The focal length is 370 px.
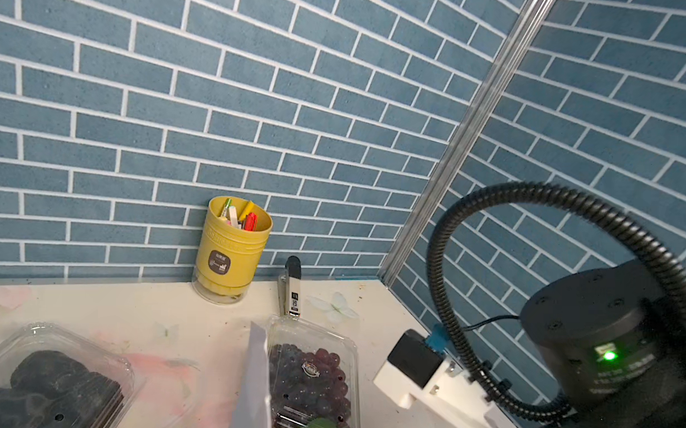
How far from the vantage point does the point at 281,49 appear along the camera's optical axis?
60.5cm

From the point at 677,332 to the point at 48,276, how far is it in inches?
27.97

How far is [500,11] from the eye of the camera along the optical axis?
844 millimetres

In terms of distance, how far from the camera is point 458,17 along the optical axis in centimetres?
79.4

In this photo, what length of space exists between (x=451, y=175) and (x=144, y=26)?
2.331ft

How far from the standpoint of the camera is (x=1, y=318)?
0.412m

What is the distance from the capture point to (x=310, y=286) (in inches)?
32.53

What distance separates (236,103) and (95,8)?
0.736ft

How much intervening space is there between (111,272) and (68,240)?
97 mm

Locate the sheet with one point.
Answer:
[245,404]

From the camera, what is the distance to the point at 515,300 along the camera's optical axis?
2.717ft

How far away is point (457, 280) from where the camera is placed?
0.915 meters

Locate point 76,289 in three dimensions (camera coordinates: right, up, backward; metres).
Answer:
(-0.420, -0.110, -0.511)

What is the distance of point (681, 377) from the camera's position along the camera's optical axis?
0.201 metres

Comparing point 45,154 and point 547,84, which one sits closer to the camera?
point 45,154

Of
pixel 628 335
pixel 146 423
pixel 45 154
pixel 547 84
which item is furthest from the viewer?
pixel 547 84

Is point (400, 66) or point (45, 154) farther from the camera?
point (400, 66)

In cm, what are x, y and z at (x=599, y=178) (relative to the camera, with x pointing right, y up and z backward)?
(42.8, 5.0, -76.7)
